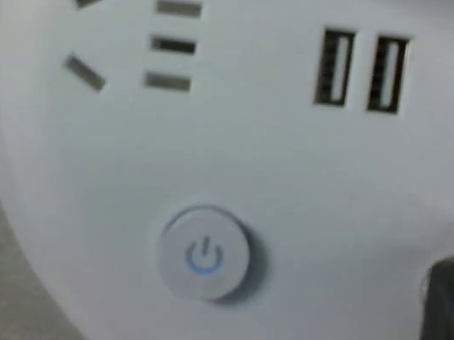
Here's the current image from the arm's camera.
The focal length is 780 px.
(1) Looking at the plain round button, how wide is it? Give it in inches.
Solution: about 0.6 inches
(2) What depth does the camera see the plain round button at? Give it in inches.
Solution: about 5.3 inches
